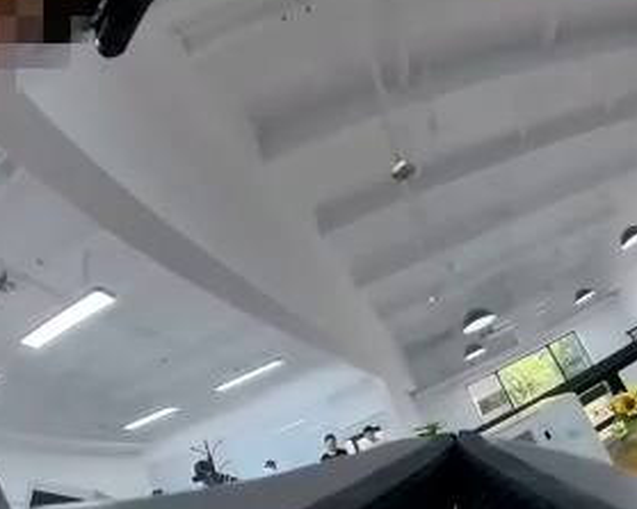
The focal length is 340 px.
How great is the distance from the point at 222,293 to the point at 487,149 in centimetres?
335.9

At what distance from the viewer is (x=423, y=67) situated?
2668mm

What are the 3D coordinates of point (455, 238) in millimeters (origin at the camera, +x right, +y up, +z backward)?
(2031, 256, -4940)

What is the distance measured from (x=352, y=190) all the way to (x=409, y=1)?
6.758 ft

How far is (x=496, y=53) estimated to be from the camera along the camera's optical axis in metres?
2.588

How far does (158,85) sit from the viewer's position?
174.6cm

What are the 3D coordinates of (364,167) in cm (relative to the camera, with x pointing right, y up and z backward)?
(44.5, 91.4, -362.0)

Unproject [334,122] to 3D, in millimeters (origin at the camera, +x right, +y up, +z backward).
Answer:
(90, 1113, -2904)

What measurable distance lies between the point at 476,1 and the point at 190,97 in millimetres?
2157

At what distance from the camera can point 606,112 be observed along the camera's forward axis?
3301 mm

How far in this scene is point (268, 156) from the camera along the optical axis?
9.801ft

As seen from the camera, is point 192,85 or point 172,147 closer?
point 172,147

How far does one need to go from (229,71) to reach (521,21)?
2.404m

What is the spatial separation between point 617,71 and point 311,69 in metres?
3.531

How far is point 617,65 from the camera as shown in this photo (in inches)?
105.20

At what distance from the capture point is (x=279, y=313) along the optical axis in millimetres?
2438

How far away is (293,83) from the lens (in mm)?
2652

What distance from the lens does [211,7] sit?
189.8cm

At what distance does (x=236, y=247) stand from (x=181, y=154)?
0.571 metres
